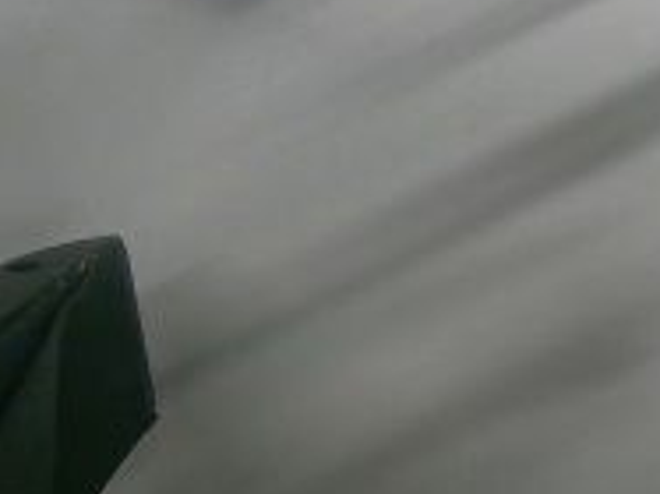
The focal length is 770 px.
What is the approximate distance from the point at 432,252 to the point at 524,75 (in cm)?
2.8

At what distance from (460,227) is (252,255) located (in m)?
0.029

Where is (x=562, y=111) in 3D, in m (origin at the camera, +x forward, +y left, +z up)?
(0.106, -0.033, 0.019)

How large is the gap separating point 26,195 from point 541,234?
0.221 feet

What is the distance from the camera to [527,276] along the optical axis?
0.109 m

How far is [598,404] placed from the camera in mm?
112

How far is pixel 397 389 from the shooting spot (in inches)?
4.36

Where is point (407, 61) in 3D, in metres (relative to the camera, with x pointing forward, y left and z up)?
(0.105, -0.011, 0.025)

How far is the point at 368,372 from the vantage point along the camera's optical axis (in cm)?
11.0

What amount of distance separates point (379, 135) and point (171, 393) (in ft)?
0.148

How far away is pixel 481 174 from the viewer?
107mm

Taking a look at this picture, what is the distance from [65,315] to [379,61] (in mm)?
51

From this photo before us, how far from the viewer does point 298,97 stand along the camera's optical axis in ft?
0.344

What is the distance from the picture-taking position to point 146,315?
10.8 cm

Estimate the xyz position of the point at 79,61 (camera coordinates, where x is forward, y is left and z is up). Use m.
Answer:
(0.104, 0.030, 0.022)

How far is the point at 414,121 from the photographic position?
106 mm

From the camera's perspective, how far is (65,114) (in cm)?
10.5
